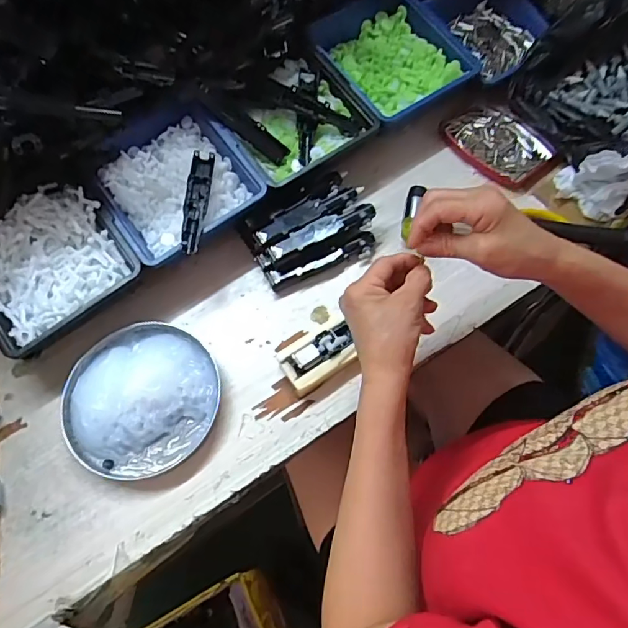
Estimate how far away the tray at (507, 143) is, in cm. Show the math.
Endpoints: (458, 115), (542, 178)
Physical span ~ 12.1 cm
Apparent span = sqrt((542 - 458)**2 + (178 - 115)**2) = 105 px
Focal length ~ 490 px
Distance = focal length * physical span / apparent span = 490 * 12.1 / 105 = 56.5 cm
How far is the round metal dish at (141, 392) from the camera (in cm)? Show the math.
Endpoints: (61, 399), (221, 399)
Physical span ~ 15.1 cm
Apparent span = 221 - 61 = 160 px
Distance = focal length * physical span / apparent span = 490 * 15.1 / 160 = 46.2 cm
